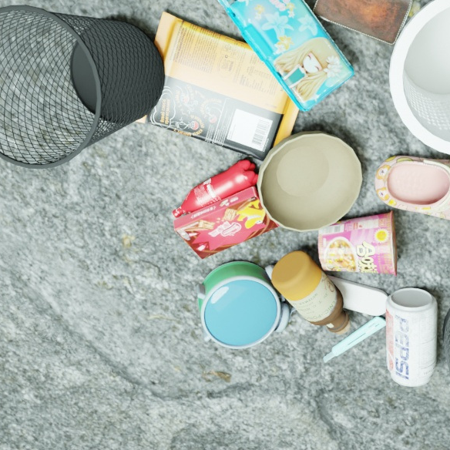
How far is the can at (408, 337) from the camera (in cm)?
109.8
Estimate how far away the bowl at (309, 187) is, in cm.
102.0
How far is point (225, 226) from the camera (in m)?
1.04
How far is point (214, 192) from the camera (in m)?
1.02
